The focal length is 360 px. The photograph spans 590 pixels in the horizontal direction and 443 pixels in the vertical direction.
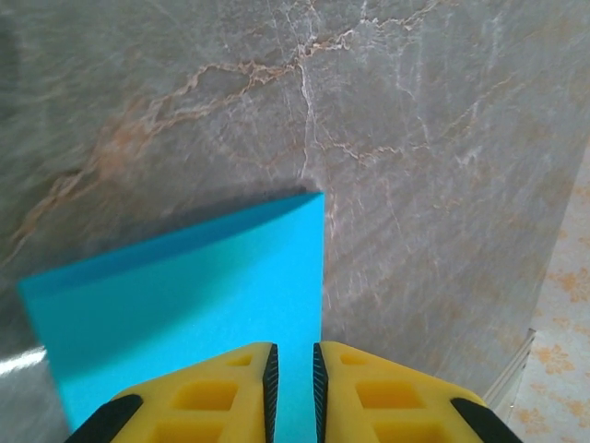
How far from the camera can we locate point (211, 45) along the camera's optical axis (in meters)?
0.09

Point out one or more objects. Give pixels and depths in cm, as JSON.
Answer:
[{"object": "sheet", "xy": [175, 305], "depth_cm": 10.5}]

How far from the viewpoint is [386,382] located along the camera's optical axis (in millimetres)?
70

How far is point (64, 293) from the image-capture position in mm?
84

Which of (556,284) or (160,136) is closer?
(160,136)

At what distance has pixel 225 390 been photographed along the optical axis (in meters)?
0.07

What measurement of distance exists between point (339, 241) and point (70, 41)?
0.380ft

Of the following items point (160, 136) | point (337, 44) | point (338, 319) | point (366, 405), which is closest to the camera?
point (366, 405)

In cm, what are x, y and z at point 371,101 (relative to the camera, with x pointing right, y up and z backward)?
(3.2, 4.8, -14.4)

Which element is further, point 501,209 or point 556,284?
point 556,284

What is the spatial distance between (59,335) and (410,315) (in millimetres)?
200

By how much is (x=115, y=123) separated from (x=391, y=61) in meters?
0.11

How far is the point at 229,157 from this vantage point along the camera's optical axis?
0.11 meters

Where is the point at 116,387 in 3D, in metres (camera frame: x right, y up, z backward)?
(-0.049, -0.046, -0.101)

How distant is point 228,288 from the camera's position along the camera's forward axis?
117 mm

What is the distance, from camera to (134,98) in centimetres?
8.6

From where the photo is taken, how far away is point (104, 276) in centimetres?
8.9
